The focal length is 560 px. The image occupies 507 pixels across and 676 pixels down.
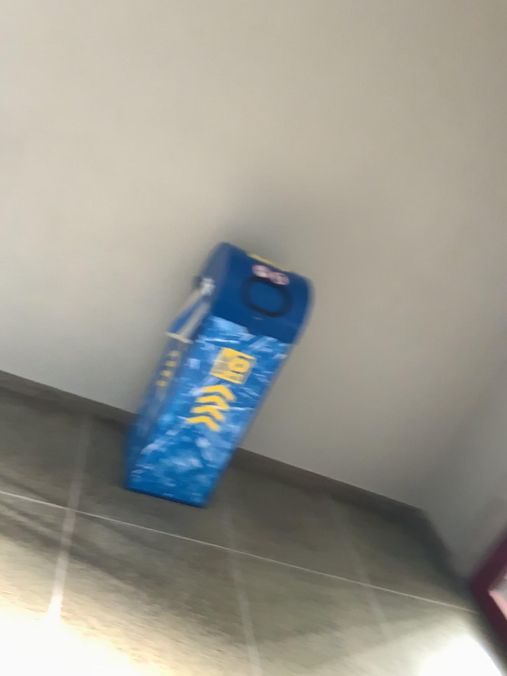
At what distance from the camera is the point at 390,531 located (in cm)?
306

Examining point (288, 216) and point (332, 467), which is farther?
point (332, 467)

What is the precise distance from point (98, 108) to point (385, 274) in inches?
58.1

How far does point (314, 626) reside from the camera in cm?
214

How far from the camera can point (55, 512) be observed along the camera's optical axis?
2045mm

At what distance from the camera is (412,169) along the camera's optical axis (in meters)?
2.54

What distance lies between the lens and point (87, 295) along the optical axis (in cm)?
252

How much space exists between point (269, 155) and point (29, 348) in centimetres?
138

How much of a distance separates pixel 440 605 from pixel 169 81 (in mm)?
2610

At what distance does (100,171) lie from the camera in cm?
233

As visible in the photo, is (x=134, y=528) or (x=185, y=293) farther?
(x=185, y=293)

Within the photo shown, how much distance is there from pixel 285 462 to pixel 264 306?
120 cm

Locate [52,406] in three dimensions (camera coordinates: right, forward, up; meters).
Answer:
(-0.94, 2.62, -0.33)

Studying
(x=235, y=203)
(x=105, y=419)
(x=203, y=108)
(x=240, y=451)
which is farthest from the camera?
(x=240, y=451)

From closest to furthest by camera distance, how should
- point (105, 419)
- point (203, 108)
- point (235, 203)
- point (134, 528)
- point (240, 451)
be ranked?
point (134, 528)
point (203, 108)
point (235, 203)
point (105, 419)
point (240, 451)

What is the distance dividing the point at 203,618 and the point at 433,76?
7.59 ft

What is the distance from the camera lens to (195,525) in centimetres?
234

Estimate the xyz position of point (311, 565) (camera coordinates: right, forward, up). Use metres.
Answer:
(0.25, 2.46, -1.00)

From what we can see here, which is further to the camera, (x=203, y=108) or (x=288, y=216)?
(x=288, y=216)

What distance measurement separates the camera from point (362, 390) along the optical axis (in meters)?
2.96

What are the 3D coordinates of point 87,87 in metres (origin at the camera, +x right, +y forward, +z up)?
(-0.65, 2.20, 0.97)

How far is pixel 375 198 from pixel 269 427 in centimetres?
127

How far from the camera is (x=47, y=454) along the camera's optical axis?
2.31 m
